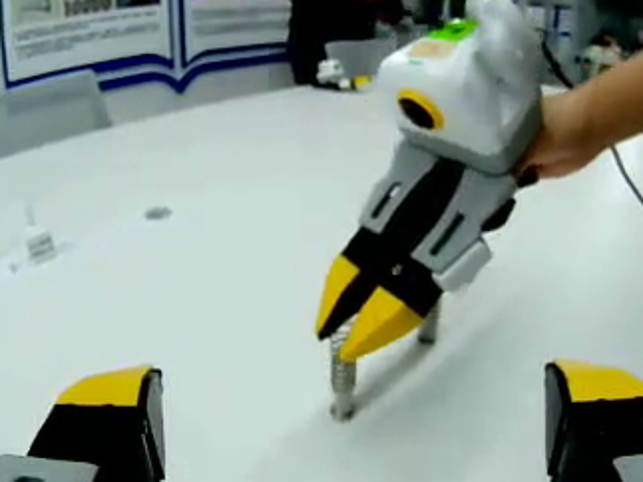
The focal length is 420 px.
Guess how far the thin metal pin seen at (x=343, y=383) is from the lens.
~25.1 centimetres
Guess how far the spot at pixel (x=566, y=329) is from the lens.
~32.4 centimetres
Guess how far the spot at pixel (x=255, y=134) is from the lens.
~86.5 centimetres
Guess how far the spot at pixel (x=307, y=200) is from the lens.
~57.5 centimetres
